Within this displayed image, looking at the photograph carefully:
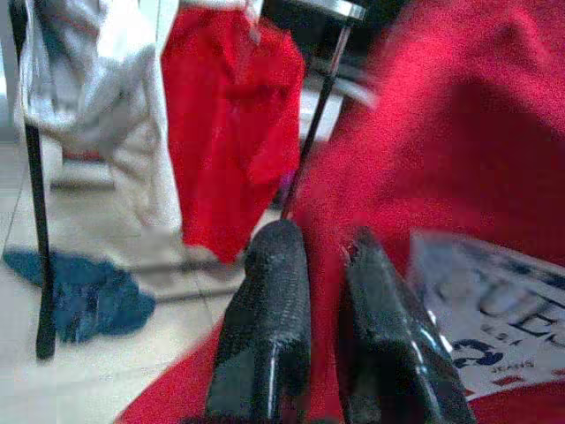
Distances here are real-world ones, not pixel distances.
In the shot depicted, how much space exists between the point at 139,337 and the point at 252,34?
82.8cm

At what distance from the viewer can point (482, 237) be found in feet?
0.423

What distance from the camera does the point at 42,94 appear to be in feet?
2.254

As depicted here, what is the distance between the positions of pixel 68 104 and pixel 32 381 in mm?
632

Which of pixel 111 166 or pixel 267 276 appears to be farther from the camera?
pixel 111 166

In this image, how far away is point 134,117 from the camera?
745mm

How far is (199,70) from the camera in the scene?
34.14 inches

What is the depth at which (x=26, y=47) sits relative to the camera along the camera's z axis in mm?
652

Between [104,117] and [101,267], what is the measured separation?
0.544m

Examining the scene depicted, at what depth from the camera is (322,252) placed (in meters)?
0.073

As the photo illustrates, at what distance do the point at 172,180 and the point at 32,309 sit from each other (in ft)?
1.856

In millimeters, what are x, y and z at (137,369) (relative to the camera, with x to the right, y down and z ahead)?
(-367, 399, 892)

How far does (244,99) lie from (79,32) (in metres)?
0.355

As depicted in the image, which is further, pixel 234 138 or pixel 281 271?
pixel 234 138

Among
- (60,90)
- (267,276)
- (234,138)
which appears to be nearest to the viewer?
(267,276)

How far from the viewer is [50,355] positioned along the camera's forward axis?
2.826 ft

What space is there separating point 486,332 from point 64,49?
33.64 inches

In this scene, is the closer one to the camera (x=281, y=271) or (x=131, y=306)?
(x=281, y=271)

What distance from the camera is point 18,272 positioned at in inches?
40.54

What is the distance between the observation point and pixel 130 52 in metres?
0.632

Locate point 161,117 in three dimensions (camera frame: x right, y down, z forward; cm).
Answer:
(-24.4, -18.3, 70.9)

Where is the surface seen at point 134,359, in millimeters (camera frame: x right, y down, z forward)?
(-382, 381, 913)

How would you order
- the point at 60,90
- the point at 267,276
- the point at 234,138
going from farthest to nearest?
the point at 234,138 > the point at 60,90 > the point at 267,276
